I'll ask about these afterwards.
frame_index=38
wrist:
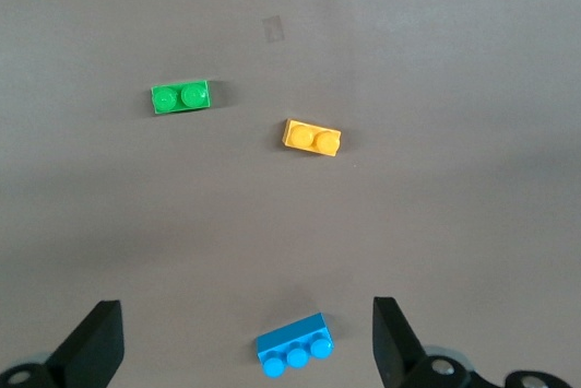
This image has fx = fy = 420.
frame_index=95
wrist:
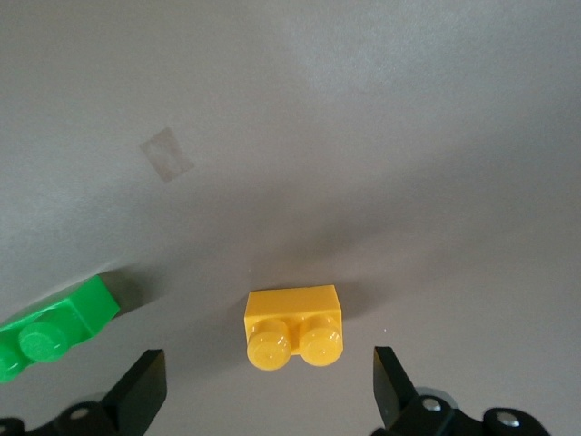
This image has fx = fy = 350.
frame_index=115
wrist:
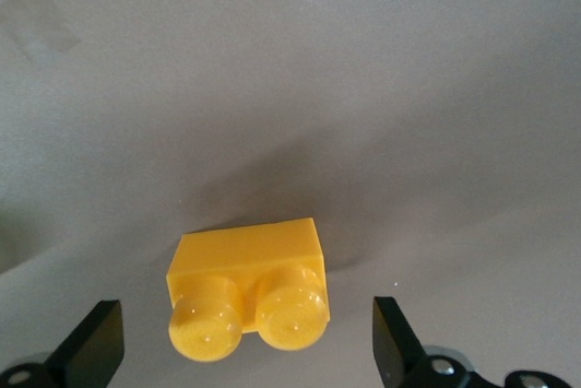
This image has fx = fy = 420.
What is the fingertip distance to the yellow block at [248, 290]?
It's 0.007 m.
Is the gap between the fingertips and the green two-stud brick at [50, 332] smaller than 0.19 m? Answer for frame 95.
yes
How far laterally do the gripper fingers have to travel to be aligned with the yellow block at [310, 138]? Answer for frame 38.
0.050 m right, roughly.
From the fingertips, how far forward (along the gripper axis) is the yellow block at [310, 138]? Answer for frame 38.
0.334 m in the pointing direction.
